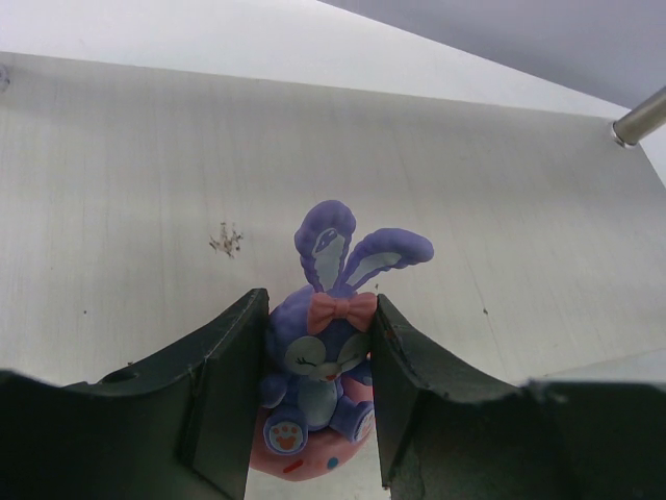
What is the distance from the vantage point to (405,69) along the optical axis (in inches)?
15.66

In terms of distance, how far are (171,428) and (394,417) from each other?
0.150 ft

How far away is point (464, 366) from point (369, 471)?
11.6 centimetres

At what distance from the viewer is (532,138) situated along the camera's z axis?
1.019ft

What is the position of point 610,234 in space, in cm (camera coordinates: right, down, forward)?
(20.2, -1.4, 29.3)

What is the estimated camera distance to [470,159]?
0.908 feet

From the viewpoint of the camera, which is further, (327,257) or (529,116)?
(529,116)

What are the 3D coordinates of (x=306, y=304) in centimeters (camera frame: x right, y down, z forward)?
(-0.8, 1.6, 12.9)

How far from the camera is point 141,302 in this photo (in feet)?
0.561

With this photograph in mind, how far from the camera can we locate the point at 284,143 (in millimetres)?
231

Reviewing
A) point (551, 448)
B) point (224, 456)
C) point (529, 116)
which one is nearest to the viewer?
point (551, 448)

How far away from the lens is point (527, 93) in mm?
449

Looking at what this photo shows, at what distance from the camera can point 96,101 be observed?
8.00 inches

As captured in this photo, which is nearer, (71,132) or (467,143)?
(71,132)

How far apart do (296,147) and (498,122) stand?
167 mm

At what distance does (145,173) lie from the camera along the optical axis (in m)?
0.196

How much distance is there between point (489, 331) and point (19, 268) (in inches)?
8.78
